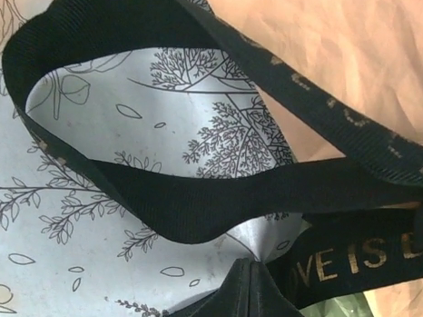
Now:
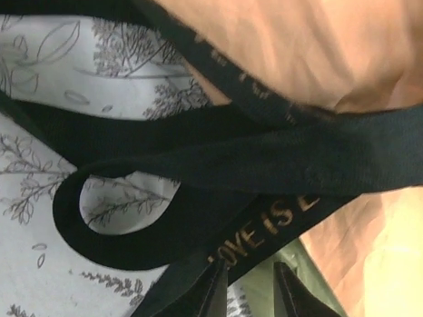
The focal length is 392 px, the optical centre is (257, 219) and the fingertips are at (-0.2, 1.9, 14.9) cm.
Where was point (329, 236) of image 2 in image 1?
[399, 294]
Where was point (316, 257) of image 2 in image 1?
[380, 316]
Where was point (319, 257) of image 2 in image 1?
[383, 316]
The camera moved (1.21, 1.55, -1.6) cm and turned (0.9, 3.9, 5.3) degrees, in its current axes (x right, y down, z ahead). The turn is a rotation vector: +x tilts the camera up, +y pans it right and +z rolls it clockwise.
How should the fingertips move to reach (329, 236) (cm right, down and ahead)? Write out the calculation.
Same point in image 1: (399, 294)
Lens distortion: small
Without the rotation = (399, 294) rotated by (-0.9, -3.9, -5.3) degrees = (376, 287)
Disparity in y = 287 − 236 = 51 px
Pixels from centre = 287 − 219 = 68 px
Depth = (focal length × move down − pixels from centre × move ahead) / disparity = (392 × 1.55 − 68 × (-1.6)) / 51 = (607.6 − (-108.8)) / 51 = 716.4 / 51 = 14.0 cm
Right of the camera = (x − centre x) × depth / focal length = (329 − 257) × 14.0 / 392 = 2.6 cm
Down from the camera = (y − centre y) × depth / focal length = (236 − 219) × 14.0 / 392 = 0.6 cm
Offset = (right, down, depth) − fingertips = (2.6, 0.6, 14.0) − (-0.2, 1.9, 14.9) = (2.8, -1.3, -0.9) cm
Between the fingers? maybe
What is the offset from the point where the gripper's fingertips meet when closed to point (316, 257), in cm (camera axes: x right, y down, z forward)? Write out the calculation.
Same point in image 1: (380, 316)
Lens distortion: small
Without the rotation = (380, 316) rotated by (-0.9, -3.9, -5.3) degrees = (360, 310)
Disparity in y = 310 − 257 = 53 px
Pixels from centre = 310 − 219 = 91 px
Depth = (focal length × move down − pixels from centre × move ahead) / disparity = (392 × 1.55 − 91 × (-1.6)) / 53 = (607.6 − (-145.6)) / 53 = 753.2 / 53 = 14.2 cm
Right of the camera = (x − centre x) × depth / focal length = (316 − 257) × 14.2 / 392 = 2.1 cm
Down from the camera = (y − centre y) × depth / focal length = (257 − 219) × 14.2 / 392 = 1.4 cm
Offset = (right, down, depth) − fingertips = (2.1, 1.4, 14.2) − (-0.2, 1.9, 14.9) = (2.3, -0.5, -0.7) cm
Between the fingers? maybe
